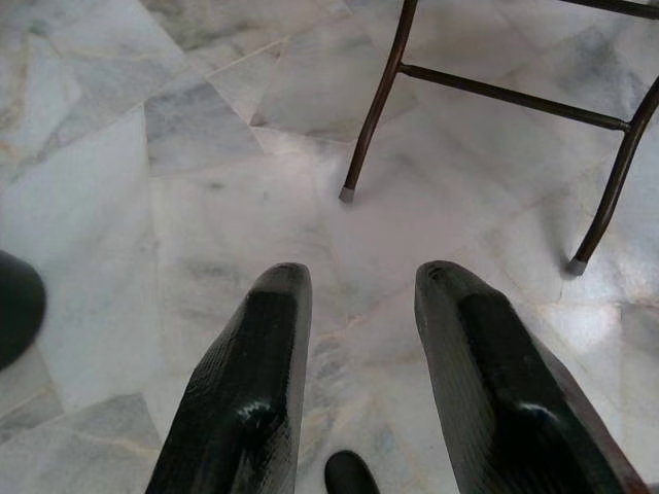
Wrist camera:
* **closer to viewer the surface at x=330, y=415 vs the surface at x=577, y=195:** surface at x=330, y=415
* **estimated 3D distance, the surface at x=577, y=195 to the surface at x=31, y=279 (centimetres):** 101
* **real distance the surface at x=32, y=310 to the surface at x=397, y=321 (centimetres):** 64
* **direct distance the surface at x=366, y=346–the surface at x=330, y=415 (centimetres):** 12
